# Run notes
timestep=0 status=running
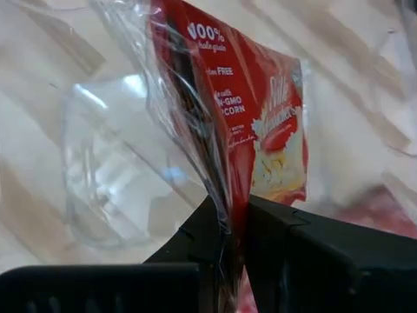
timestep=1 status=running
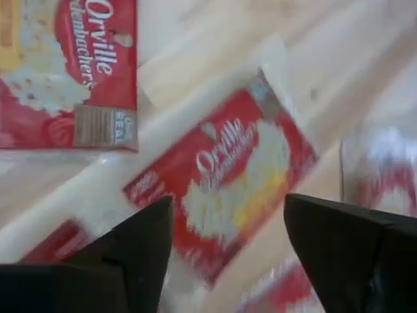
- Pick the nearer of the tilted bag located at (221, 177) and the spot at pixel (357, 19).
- the tilted bag located at (221, 177)
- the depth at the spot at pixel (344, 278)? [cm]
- about 6.9 cm
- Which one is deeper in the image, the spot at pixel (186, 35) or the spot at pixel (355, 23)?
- the spot at pixel (355, 23)
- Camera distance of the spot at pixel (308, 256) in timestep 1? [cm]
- about 8.8 cm
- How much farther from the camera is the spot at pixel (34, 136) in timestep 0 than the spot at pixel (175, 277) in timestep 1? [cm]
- 4.6 cm
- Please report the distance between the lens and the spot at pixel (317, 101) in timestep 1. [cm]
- about 28.1 cm
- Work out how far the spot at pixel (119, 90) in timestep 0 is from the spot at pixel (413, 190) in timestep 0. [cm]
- about 26.4 cm
